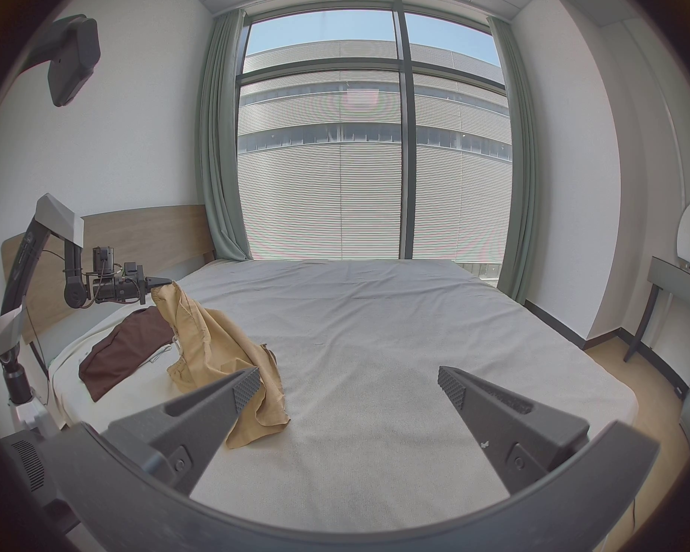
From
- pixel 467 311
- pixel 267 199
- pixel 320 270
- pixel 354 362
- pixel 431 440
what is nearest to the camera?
pixel 431 440

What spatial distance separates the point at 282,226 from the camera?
1504mm

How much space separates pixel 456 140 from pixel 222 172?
6.078ft

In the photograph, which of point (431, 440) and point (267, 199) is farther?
point (267, 199)

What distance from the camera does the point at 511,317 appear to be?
602 mm

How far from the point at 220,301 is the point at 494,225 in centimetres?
201.5

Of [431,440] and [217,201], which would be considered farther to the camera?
[217,201]

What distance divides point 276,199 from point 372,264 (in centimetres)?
91.6

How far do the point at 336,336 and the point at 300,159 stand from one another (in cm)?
138.8

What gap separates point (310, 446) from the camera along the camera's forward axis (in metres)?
0.262

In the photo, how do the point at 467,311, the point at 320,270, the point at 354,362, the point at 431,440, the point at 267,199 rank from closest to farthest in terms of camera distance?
the point at 431,440
the point at 354,362
the point at 467,311
the point at 320,270
the point at 267,199

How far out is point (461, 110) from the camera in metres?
1.119

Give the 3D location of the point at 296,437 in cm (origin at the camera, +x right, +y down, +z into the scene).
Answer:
(-8.7, 28.6, 27.8)

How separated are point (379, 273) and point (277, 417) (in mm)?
957

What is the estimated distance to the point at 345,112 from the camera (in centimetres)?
125.1

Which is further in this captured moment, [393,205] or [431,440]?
[393,205]

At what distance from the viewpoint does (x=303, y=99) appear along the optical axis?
1.203 metres

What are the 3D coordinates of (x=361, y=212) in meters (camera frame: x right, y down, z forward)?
(0.129, -0.505, 1.500)

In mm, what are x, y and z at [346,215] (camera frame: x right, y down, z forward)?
(13, -480, 1503)

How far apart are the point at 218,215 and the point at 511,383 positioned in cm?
183.0

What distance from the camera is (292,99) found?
1197 mm

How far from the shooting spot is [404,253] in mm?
1486

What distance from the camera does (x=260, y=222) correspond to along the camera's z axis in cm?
148.3
